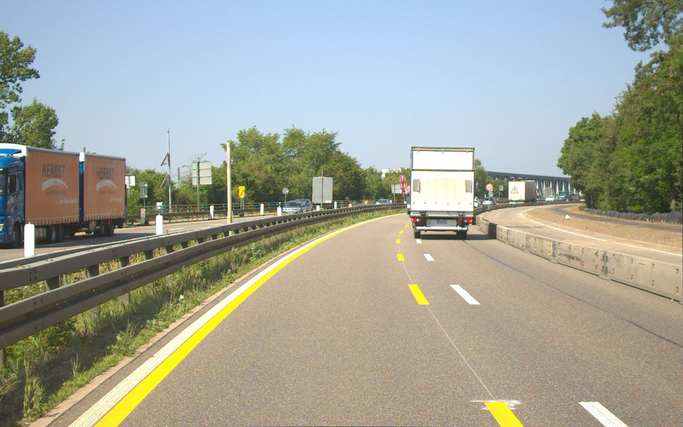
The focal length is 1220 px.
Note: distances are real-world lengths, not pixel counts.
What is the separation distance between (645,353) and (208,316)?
6.12 metres

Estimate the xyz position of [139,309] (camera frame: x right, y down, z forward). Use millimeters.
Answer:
(-2497, 1248, 15219)

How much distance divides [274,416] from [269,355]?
3.50 meters

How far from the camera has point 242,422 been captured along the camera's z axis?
8.55 metres

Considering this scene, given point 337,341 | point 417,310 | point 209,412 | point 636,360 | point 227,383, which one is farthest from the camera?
point 417,310

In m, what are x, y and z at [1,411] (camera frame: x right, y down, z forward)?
(-2.36, 1.40, 8.52)

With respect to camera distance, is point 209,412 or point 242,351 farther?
point 242,351

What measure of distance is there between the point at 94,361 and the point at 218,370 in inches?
46.2

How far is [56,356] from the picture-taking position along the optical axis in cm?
1138

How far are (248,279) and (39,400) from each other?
14.3m

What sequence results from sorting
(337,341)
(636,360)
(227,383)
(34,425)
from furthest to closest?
1. (337,341)
2. (636,360)
3. (227,383)
4. (34,425)

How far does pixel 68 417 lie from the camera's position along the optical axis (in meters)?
8.55

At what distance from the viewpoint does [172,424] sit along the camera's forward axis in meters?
8.39

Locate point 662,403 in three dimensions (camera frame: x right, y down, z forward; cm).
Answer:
(248, 148, 934)

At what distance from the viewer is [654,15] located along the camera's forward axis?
53488mm

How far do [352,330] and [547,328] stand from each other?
7.82 feet

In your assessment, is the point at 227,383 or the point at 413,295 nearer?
the point at 227,383

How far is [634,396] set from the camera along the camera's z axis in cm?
965

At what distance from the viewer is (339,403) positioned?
367 inches

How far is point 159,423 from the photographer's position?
8489 millimetres

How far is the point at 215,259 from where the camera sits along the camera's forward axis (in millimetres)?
22013

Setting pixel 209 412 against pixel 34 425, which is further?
pixel 209 412

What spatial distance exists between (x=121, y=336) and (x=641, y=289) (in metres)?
10.6
